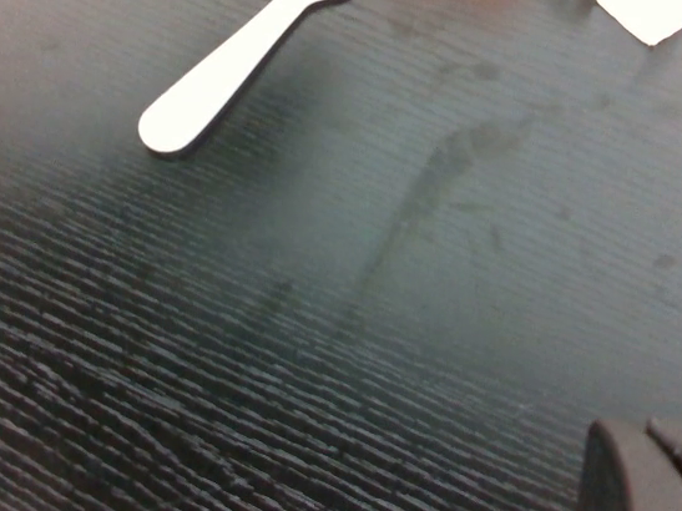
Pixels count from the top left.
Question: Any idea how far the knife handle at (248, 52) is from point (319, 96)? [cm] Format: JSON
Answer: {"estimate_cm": 3.6}

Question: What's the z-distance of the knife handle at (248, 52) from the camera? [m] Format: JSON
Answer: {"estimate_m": 0.315}

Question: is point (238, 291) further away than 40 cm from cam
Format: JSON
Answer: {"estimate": false}

